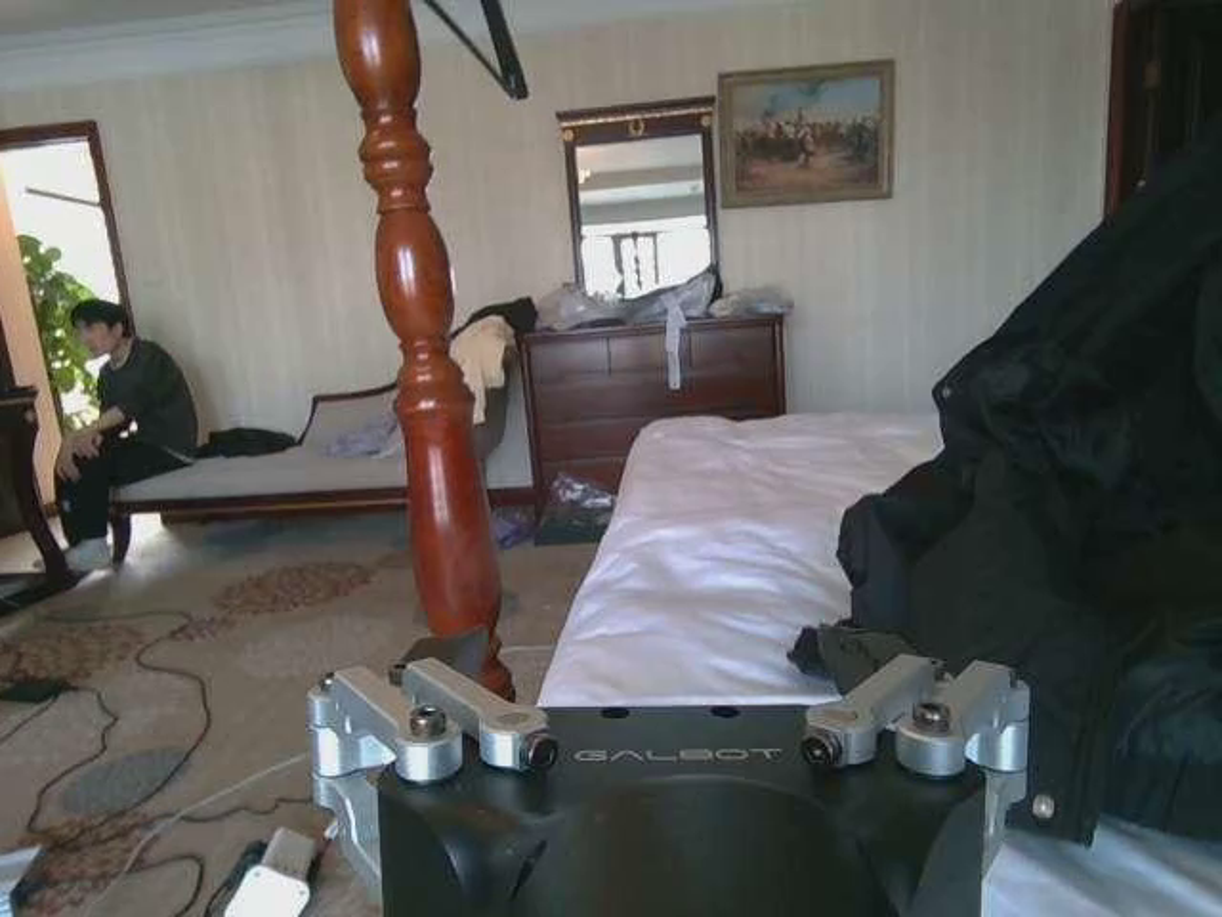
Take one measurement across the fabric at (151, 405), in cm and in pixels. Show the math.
Physical size ≈ 30.1 cm
Opposite edges: (136, 424), (180, 371)
Size in pixels = sqrt((180 - 136)^2 + (424 - 371)^2) = 69 px
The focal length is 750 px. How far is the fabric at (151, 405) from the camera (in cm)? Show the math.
Distance = focal length * physical size / size in pixels = 750 * 30.1 / 69 = 327.2 cm
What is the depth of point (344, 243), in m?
3.842
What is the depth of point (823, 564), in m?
0.808
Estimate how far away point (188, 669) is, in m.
2.189
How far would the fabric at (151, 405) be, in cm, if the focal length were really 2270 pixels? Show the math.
Distance = focal length * physical size / size in pixels = 2270 * 30.1 / 69 = 990.2 cm
